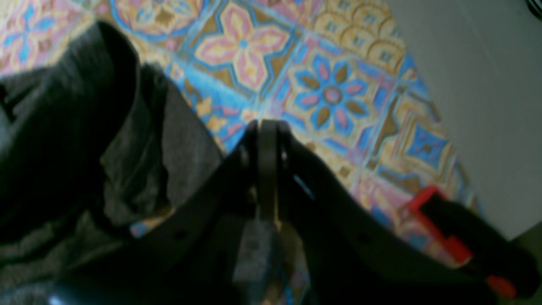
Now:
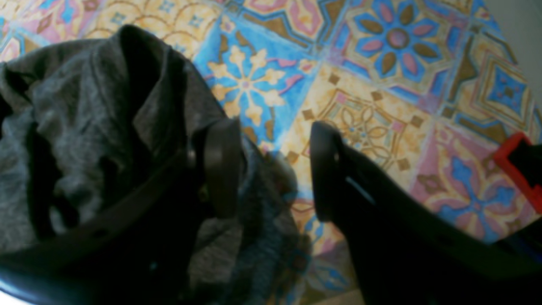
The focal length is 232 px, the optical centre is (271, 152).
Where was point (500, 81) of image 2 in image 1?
[419, 137]
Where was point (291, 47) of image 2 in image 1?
[235, 97]
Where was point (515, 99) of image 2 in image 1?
[433, 154]
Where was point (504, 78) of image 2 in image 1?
[424, 135]
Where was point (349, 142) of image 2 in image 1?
hidden
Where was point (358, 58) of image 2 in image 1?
[296, 111]
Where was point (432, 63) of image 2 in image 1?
[361, 119]
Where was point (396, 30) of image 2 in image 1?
[331, 87]
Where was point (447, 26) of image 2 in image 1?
[375, 87]
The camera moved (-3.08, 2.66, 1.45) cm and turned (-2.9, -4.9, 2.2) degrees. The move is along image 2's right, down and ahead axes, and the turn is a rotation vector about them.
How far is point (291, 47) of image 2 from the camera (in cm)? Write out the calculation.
Match in image 1: (235, 97)
Lens distortion: small
With the camera's turn undone = (235, 97) rotated by (2.9, 4.9, -2.2) degrees = (252, 86)
Shift in x = 252 - 291 = -39 px
Pixels from centre = 252 - 271 = -19 px
Depth = (focal length * move right - pixels from centre * move ahead) / shift = (232 * (-3.08) - (-19) * 1.45) / (-39) = (-714.56 - (-27.55)) / (-39) = -687.01 / (-39) = 17.6 cm
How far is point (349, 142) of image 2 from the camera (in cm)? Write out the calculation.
Match in image 1: hidden, so can't triangulate
Estimated depth ~ 16.6 cm
